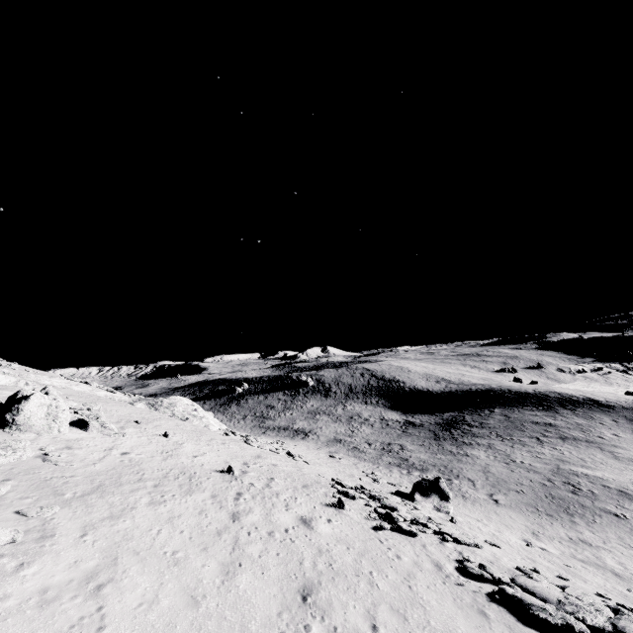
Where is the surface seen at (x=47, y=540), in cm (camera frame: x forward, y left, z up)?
(966, 820, -684)

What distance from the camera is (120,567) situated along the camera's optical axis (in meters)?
9.31

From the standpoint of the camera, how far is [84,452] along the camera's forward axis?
55.9 ft

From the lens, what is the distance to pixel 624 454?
130 ft

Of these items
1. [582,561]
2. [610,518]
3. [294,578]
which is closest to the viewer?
[294,578]

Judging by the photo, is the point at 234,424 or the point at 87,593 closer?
the point at 87,593

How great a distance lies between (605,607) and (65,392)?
128ft

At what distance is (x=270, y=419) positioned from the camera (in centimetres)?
7756

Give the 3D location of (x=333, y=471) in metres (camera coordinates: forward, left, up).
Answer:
(30.66, -1.68, -14.99)

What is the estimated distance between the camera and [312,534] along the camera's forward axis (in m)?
13.4

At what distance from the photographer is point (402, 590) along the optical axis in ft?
34.8

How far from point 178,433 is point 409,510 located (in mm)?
18284

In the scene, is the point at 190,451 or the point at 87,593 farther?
the point at 190,451

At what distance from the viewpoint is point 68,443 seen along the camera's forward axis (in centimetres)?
1764

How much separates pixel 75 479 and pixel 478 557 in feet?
60.5

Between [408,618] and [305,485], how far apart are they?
37.1ft

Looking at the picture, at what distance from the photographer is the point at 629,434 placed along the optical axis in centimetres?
4681

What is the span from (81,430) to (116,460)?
539 cm

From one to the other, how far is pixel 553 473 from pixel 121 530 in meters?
39.5

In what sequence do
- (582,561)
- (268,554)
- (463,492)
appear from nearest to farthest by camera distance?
(268,554) < (582,561) < (463,492)

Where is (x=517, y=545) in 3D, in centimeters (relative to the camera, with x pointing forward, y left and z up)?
(1931, -1228, -1397)

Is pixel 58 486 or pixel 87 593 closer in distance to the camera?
pixel 87 593

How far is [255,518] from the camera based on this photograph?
1381 centimetres
